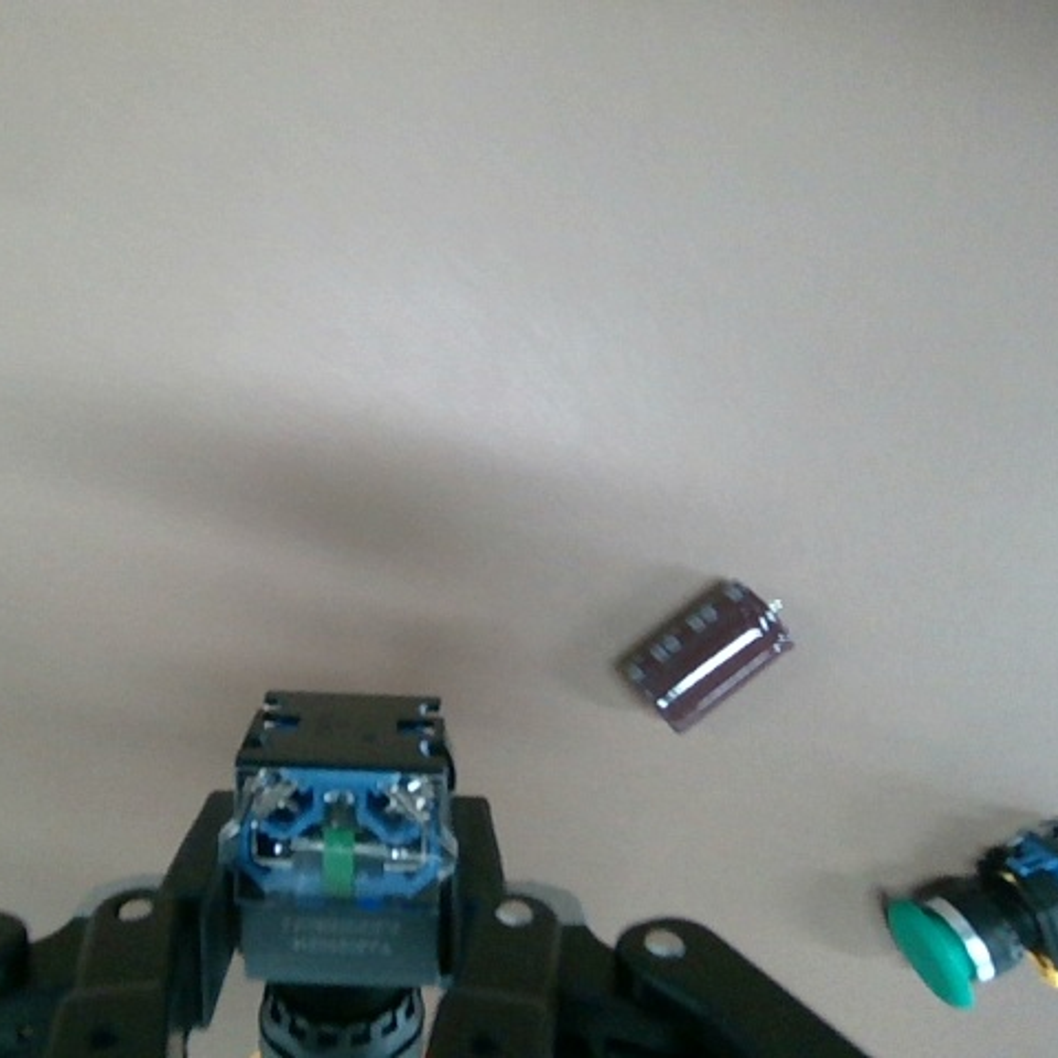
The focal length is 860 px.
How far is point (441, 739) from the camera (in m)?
0.149
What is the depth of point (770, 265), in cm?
29.0
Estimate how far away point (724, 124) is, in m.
0.284
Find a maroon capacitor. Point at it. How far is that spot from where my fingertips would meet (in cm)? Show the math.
Where the fingertips would meet: at (352, 843), depth ≈ 16.4 cm
Maroon capacitor: at (724, 638), depth ≈ 28.7 cm
Forward = object depth - fingertip depth = 28.7 - 16.4 = 12.3 cm
Right of the fingertips ≈ 11.7 cm
Down from the fingertips ≈ -2.4 cm
Distance = √(forward² + right² + down²) = √(12.3² + 11.7² + (-2.4)²) = 17.1 cm
